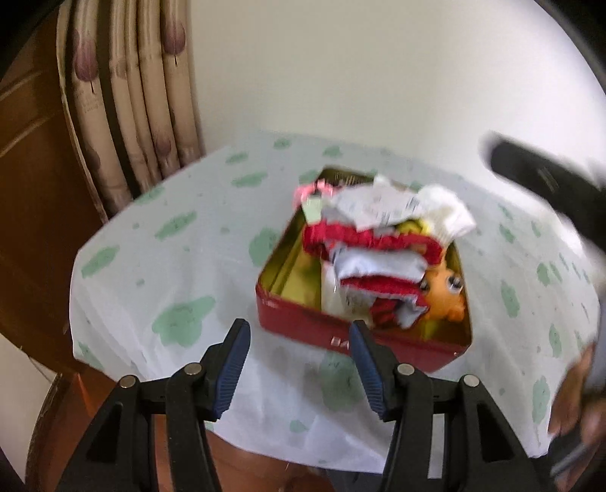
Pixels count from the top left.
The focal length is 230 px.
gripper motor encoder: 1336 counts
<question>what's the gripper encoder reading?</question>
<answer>1336 counts</answer>
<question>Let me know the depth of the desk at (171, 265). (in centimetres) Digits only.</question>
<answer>23.0</answer>
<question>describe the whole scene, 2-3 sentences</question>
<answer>A table with a white cover printed with green leaf-like shapes stands against a pale wall, and on it is an open red tin with a gold inside, stuffed with red, white and grey fabric and an orange toy. Beige curtains with a tulip-like print and a brown wooden panel are on the left, above a reddish-brown floor. Two black gripper fingers reach in from the bottom, and a blurry dark object is at the right.</answer>
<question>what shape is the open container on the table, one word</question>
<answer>Rectangular</answer>
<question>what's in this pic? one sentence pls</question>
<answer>A wrist-camera view of an open container filled with cloth items and small toys, sitting on a table with a leaf-patterned cover, with black gripper fingers in the foreground.</answer>
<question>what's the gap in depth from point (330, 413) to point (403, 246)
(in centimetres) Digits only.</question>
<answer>2.2</answer>
